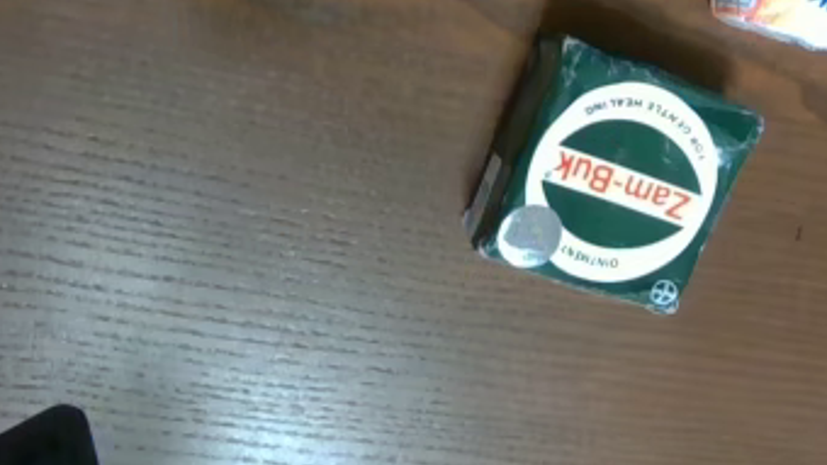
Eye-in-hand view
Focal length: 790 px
### If the photo were rotated a quarter turn clockwise, would the green pack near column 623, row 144 end up nearer the bottom or top?
A: top B: bottom
B

### If a pan meant to centre the green pack went the right way but far too far, which edge of the view would the green pack drift toward, right or left?
A: left B: right
A

